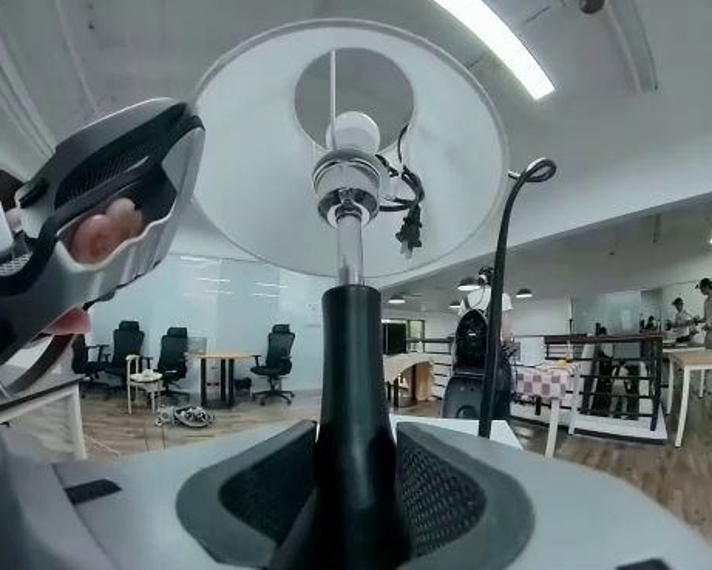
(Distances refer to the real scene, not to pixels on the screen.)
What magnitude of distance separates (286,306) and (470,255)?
3.319m

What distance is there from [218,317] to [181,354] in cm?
92.2

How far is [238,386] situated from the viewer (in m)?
3.356

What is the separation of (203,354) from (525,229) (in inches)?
178.01

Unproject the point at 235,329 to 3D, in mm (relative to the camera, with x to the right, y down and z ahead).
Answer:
(-2163, 771, 3852)

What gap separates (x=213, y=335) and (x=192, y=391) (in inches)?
39.98

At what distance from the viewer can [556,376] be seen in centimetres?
125.5

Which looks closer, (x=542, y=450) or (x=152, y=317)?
(x=542, y=450)

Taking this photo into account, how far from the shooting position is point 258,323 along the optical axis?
159.85 inches

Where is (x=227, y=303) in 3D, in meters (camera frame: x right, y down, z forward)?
(-2.319, 0.301, 3.904)

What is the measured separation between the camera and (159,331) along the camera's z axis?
3.241 m

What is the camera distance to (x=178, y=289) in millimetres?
3563

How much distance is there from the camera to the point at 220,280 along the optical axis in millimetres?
3942

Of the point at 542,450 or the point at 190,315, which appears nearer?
the point at 542,450

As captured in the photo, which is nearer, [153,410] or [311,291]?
[153,410]

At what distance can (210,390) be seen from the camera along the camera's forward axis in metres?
3.133

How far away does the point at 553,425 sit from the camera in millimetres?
1269
